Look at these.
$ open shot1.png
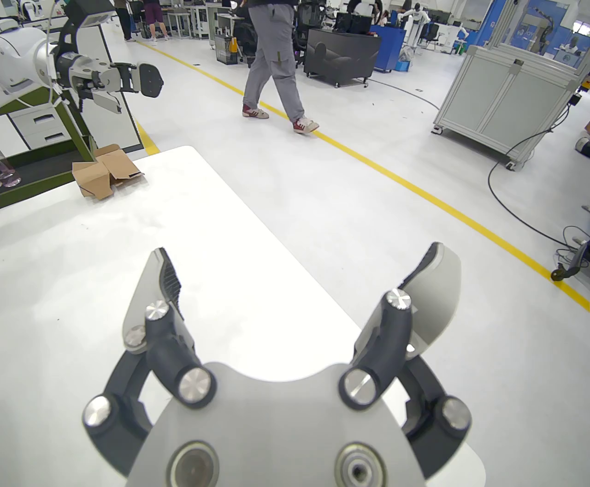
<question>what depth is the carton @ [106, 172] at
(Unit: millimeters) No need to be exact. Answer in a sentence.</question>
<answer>The depth of the carton @ [106, 172] is 540 millimetres.</answer>
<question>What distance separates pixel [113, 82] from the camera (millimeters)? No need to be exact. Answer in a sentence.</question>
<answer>In this image, the depth of pixel [113, 82] is roughly 355 millimetres.</answer>
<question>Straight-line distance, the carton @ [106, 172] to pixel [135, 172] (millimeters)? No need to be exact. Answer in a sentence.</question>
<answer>The straight-line distance between the carton @ [106, 172] and pixel [135, 172] is 66 millimetres.</answer>
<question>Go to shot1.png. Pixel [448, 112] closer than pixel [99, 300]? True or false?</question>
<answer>false</answer>
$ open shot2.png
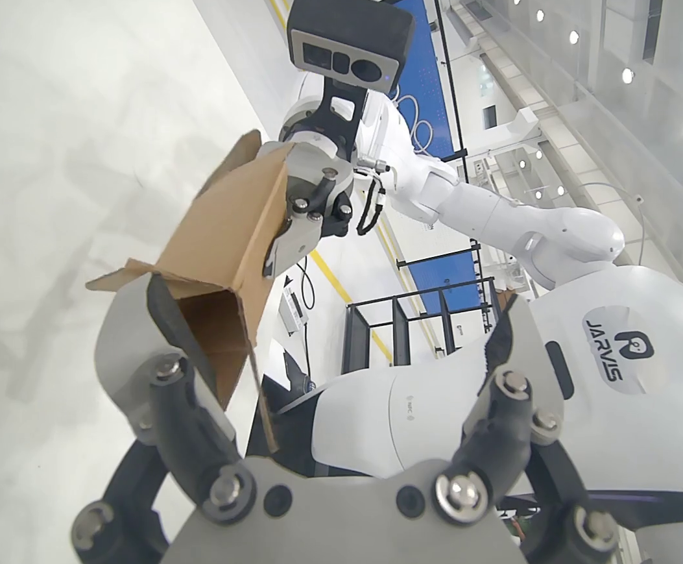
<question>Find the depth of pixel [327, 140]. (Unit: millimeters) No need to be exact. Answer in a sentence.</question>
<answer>Relative to the camera, pixel [327, 140] sits at a depth of 246 millimetres.</answer>
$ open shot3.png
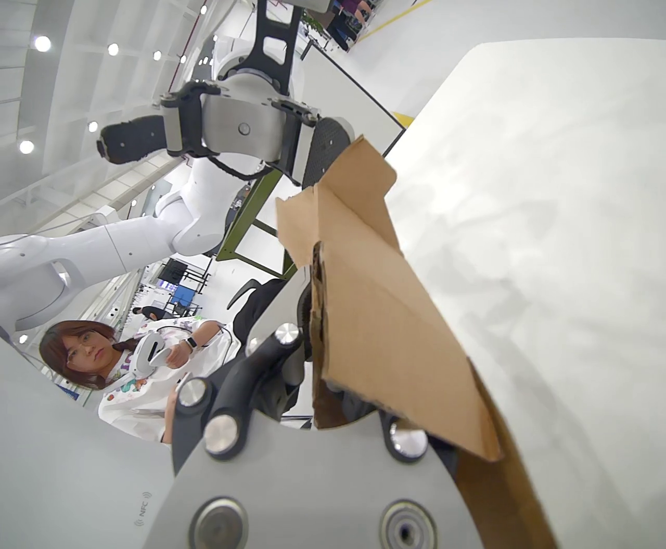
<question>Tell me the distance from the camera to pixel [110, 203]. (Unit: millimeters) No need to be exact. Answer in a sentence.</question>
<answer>Relative to the camera, pixel [110, 203] sits at a depth of 4973 millimetres.</answer>
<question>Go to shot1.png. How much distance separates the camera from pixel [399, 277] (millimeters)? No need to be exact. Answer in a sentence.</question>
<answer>The estimated depth of pixel [399, 277] from the camera is 1188 millimetres.</answer>
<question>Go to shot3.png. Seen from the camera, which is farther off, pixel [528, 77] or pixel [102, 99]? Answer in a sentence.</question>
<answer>Of pixel [528, 77] and pixel [102, 99], the camera is farther from pixel [102, 99].</answer>
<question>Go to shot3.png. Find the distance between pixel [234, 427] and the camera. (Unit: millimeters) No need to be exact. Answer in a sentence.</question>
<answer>The depth of pixel [234, 427] is 58 millimetres.</answer>
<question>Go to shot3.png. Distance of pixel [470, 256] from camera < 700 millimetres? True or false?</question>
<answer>true</answer>
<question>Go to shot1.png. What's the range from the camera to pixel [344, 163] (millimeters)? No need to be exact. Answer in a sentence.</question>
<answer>Judging by eye, pixel [344, 163] is 1908 millimetres from the camera.</answer>
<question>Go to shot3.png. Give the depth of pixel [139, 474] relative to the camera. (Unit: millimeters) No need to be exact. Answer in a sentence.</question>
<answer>The estimated depth of pixel [139, 474] from the camera is 304 millimetres.</answer>
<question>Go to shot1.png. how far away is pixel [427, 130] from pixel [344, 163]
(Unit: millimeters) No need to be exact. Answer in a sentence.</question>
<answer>A straight line from pixel [344, 163] to pixel [427, 130] would be 1498 millimetres long.</answer>
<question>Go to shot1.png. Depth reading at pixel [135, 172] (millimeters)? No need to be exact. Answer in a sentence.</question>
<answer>The distance from the camera to pixel [135, 172] is 575 millimetres.</answer>
